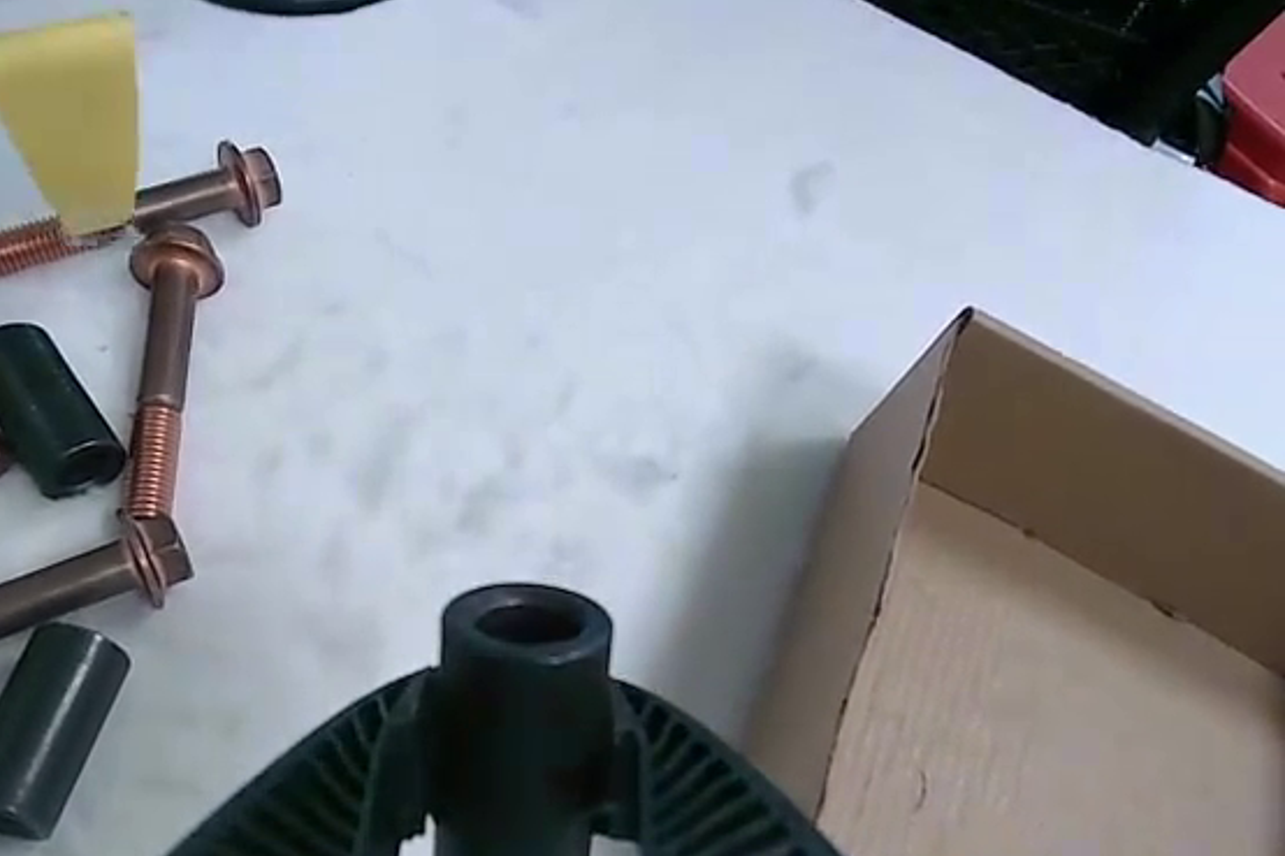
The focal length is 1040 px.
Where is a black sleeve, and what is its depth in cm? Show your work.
Pixel: (523, 766)
Edges: (423, 761), (615, 750)
Size in pixels = sqrt((615 - 423)^2 + (761 - 750)^2) = 192 px
True size: about 2.2 cm
Distance from the camera = focal length * true size / size in pixels = 1040 * 2.2 / 192 = 11.9 cm
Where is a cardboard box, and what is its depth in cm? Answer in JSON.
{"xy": [1051, 685], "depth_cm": 25.2}
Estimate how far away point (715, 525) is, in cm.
25.3
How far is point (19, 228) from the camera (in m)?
0.239
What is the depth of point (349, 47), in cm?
31.8
